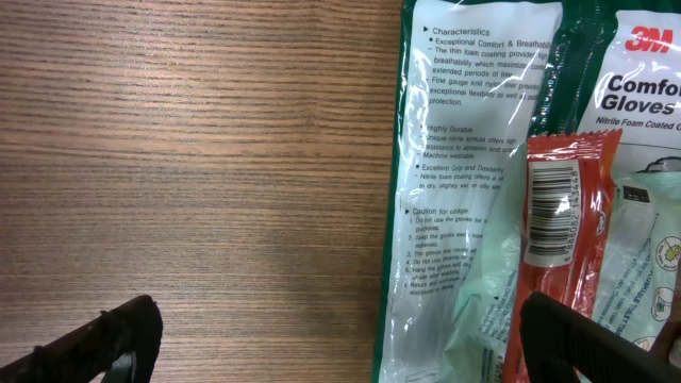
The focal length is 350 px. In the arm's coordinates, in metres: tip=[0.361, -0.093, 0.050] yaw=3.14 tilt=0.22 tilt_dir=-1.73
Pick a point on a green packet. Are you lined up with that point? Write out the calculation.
Green packet: at (632, 309)
Where the gripper would land: (334, 235)
Offset right in the image ≈ 0.110 m
Offset up in the image ≈ -0.016 m
Image right, in the arm's axes = (cos(yaw), sin(yaw)) = (cos(3.14), sin(3.14)) = (-1.000, 0.002)
Image up, in the arm's axes = (-sin(yaw), cos(yaw)) = (-0.002, -1.000)
Move = offset right × image right + offset up × image up = 0.110 × (-1.000, 0.002) + (-0.016) × (-0.002, -1.000) = (-0.110, 0.016) m
New position = tip + move = (0.361, -0.093) + (-0.110, 0.016) = (0.251, -0.077) m
Distance to move = √((-0.110)² + 0.016²) = 0.111 m
Lined up (within 0.02 m)? 0.111 ≥ 0.02, so no
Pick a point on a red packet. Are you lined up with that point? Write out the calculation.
Red packet: at (570, 186)
Where the gripper would land: (334, 235)
Offset right in the image ≈ 0.068 m
Offset up in the image ≈ 0.034 m
Image right, in the arm's axes = (cos(yaw), sin(yaw)) = (cos(3.14), sin(3.14)) = (-1.000, 0.002)
Image up, in the arm's axes = (-sin(yaw), cos(yaw)) = (-0.002, -1.000)
Move = offset right × image right + offset up × image up = 0.068 × (-1.000, 0.002) + 0.034 × (-0.002, -1.000) = (-0.068, -0.034) m
New position = tip + move = (0.361, -0.093) + (-0.068, -0.034) = (0.293, -0.127) m
Distance to move = √((-0.068)² + (-0.034)²) = 0.076 m
Lined up (within 0.02 m)? 0.076 ≥ 0.02, so no
